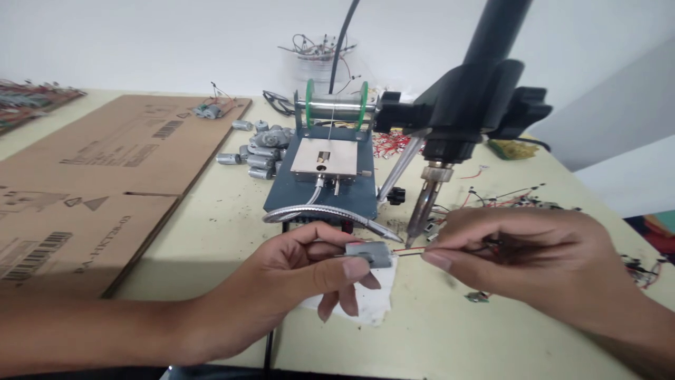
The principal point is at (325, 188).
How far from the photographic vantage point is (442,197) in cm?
25.9

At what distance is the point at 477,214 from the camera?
11.0cm

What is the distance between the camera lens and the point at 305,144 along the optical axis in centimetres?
19.1

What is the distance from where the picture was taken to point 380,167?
0.977ft

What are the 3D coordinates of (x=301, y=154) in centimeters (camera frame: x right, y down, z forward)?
(-2.5, -4.7, 18.1)

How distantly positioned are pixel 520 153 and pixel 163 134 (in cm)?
64.9

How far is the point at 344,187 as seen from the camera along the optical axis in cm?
18.4

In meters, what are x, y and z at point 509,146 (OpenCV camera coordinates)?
(0.320, -0.098, 0.301)

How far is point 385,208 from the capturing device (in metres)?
0.245

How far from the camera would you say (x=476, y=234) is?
106 mm

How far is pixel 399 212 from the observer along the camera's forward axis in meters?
0.241

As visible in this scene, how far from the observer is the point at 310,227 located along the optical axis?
0.496 ft

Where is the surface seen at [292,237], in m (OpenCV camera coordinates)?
(-0.027, 0.055, 0.145)

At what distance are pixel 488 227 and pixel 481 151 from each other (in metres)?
0.317
